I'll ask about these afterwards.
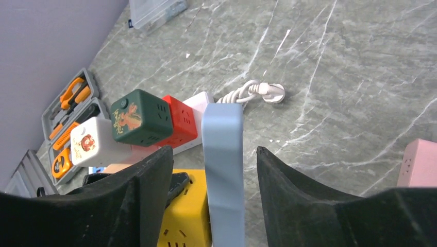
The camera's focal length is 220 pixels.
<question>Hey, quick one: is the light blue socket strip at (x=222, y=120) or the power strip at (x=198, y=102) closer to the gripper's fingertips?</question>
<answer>light blue socket strip</answer>
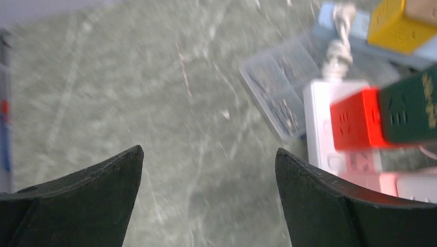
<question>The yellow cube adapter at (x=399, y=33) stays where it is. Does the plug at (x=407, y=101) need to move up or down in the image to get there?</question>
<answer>up</answer>
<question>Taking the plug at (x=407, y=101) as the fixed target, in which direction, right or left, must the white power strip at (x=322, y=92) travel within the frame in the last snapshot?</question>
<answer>right</answer>
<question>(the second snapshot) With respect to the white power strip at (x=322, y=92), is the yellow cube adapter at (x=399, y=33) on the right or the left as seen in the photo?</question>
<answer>right</answer>
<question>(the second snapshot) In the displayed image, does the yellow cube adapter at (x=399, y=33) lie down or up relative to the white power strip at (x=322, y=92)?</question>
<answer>up</answer>
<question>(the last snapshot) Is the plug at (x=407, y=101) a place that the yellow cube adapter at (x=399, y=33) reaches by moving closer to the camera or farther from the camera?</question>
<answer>closer</answer>
